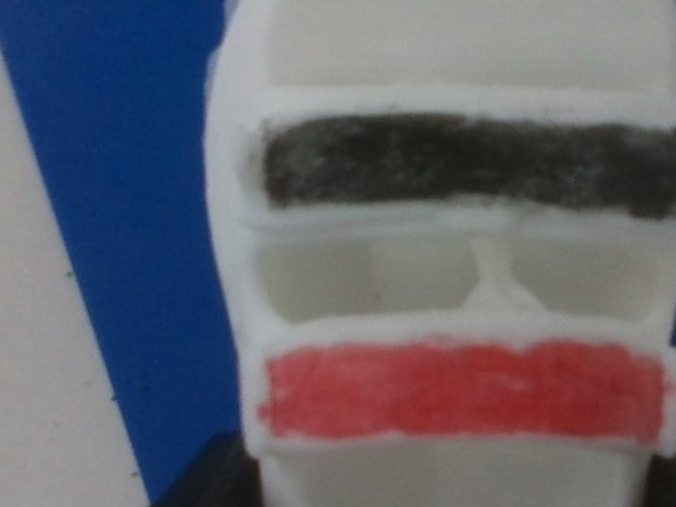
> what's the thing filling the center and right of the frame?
white ridged plastic-looking piece
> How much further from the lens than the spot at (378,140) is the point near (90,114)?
4 centimetres, approximately.
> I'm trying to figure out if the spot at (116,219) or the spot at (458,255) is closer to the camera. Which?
I'd say the spot at (458,255).
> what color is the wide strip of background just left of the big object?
blue
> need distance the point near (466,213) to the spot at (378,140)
Just about 1 centimetre.
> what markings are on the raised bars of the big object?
One bar has a black band and the one below it has a red band, both unevenly colored in.
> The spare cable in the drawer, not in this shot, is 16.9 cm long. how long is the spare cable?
16.9 cm
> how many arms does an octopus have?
eight
